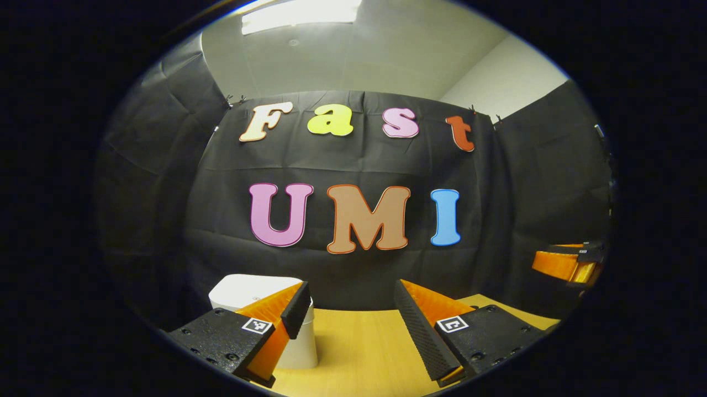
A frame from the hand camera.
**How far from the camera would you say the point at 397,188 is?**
67.4cm.

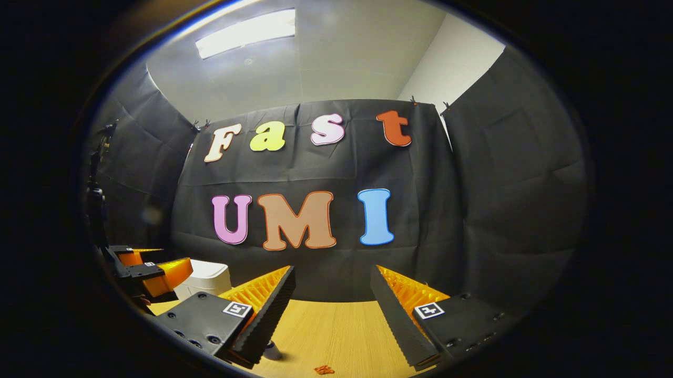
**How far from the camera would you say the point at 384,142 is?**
86.7cm.

